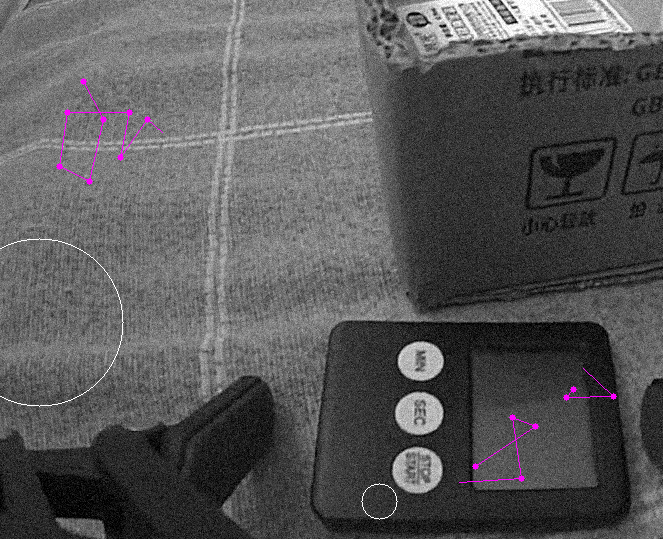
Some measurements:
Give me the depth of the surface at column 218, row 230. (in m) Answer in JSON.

{"result_m": 0.205}

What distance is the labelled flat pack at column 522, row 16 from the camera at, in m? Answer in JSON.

{"result_m": 0.214}

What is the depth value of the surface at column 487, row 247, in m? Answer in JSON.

{"result_m": 0.156}

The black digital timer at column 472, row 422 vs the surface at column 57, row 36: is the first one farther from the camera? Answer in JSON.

{"result": false}

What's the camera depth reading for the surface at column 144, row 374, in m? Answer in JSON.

{"result_m": 0.170}

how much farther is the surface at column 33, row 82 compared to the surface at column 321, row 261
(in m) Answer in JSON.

{"result_m": 0.081}

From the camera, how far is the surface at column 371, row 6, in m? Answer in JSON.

{"result_m": 0.133}

